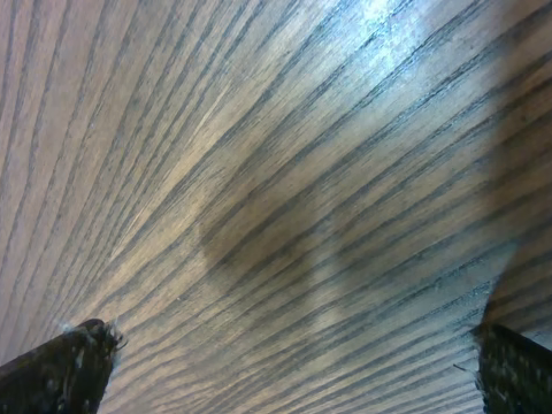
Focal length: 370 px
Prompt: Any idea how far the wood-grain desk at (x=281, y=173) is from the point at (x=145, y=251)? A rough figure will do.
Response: roughly 70 millimetres

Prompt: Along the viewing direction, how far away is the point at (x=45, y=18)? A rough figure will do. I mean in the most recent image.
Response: 119 millimetres.

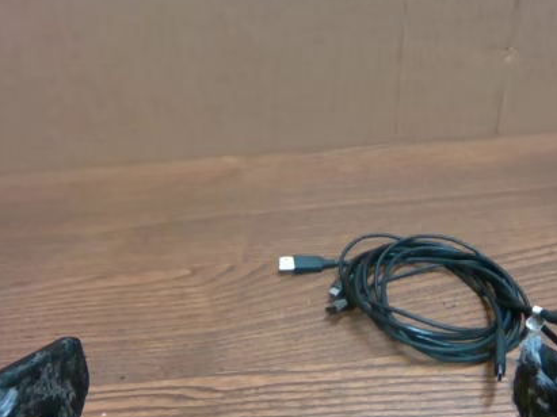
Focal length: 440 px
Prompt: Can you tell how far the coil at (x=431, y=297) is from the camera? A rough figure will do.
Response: That's 343 millimetres.

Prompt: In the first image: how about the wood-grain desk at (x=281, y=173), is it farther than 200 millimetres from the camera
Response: No.

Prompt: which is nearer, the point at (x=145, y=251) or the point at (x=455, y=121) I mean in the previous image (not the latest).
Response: The point at (x=455, y=121) is nearer the lens.

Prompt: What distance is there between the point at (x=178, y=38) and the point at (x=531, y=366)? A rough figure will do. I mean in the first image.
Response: Close to 114 millimetres.

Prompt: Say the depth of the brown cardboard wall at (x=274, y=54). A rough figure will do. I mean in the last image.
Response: That's 552 millimetres.

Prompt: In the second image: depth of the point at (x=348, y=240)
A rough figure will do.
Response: 420 millimetres, roughly.

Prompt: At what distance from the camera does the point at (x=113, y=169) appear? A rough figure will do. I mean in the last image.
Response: That's 604 millimetres.

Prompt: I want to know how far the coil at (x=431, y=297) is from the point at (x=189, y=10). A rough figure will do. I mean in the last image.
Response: About 423 millimetres apart.

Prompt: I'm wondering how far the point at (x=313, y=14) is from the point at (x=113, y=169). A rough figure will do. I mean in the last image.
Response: Close to 331 millimetres.

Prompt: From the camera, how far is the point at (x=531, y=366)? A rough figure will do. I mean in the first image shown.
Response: That's 72 millimetres.

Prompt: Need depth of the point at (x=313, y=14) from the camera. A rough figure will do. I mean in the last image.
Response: About 531 millimetres from the camera.

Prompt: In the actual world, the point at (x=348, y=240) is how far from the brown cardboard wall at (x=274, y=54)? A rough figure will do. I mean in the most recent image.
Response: I'd say 270 millimetres.

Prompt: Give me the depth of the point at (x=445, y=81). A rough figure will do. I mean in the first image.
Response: That's 77 millimetres.

